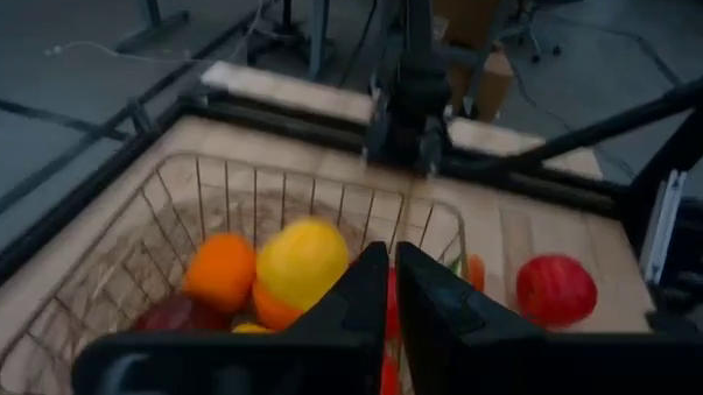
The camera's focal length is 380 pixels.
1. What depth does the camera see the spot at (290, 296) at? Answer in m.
About 0.300m
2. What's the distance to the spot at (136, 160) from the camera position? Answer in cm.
About 53.6cm
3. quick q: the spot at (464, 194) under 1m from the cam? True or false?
True
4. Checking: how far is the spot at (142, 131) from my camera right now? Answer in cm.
About 55.4cm
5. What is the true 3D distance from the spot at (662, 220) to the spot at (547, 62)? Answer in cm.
About 330.6cm
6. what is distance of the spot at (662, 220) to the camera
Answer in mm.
About 503mm
